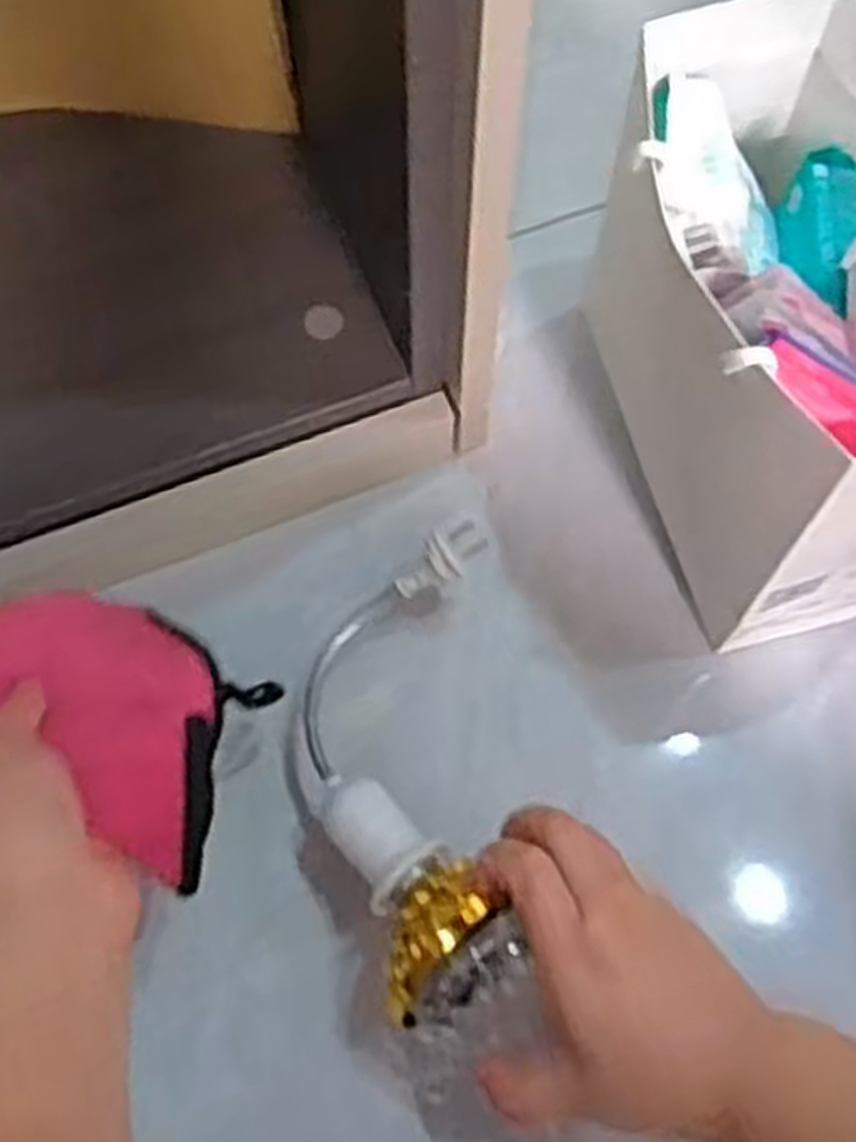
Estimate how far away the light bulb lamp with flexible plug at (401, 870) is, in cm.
58.6
